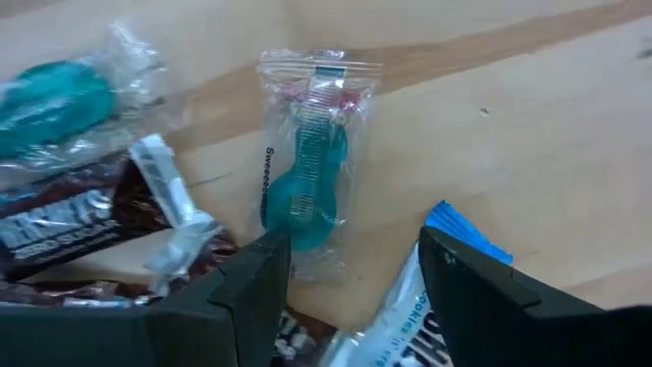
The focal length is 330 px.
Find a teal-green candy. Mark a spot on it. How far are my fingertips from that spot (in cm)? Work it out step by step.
Where the fingertips would meet: pixel (359, 244), depth ≈ 11.0 cm
Teal-green candy: pixel (59, 97), depth ≈ 9.9 cm
Ahead = object depth - fingertip depth = 9.9 - 11.0 = -1.1 cm
Right of the fingertips ≈ -9.2 cm
Down from the fingertips ≈ -4.6 cm
Distance = √(ahead² + right² + down²) = √((-1.1)² + (-9.2)² + (-4.6)²) = 10.3 cm
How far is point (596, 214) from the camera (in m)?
0.123
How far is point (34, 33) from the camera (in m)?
0.109
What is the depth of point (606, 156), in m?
0.120
